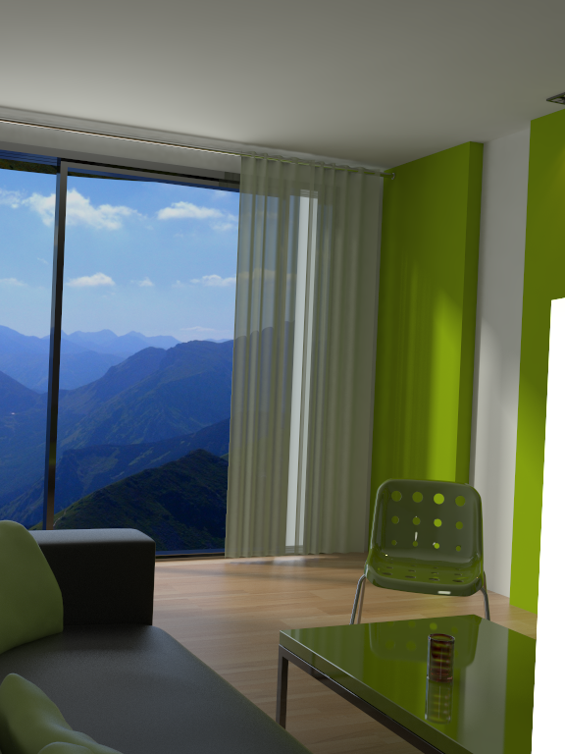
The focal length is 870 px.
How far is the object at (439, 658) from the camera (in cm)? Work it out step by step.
Endpoints: (441, 633), (439, 682)
Physical span ≈ 14.1 cm
Span in pixels = √((441 − 439)² + (682 − 633)²) = 49 px
Depth = focal length × physical span / span in pixels = 870 × 14.1 / 49 = 250.3 cm
